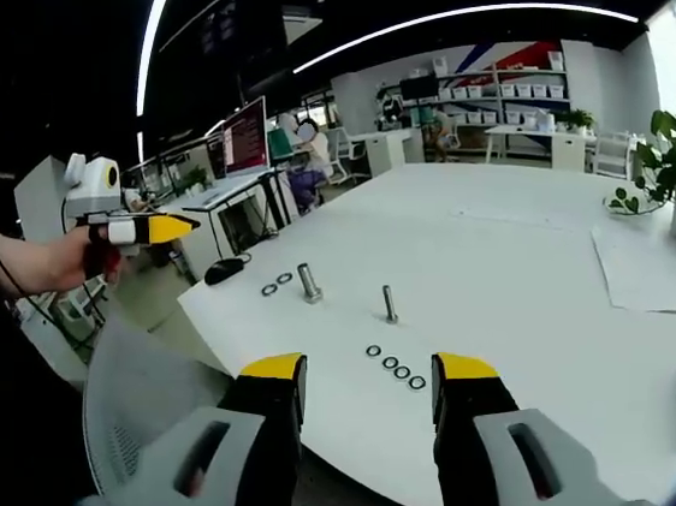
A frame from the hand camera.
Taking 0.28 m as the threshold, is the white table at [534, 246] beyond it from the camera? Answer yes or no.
Yes.
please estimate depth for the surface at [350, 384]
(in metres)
0.270
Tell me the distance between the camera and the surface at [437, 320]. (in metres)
0.319
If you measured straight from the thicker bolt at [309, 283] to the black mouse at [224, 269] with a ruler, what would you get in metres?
0.296
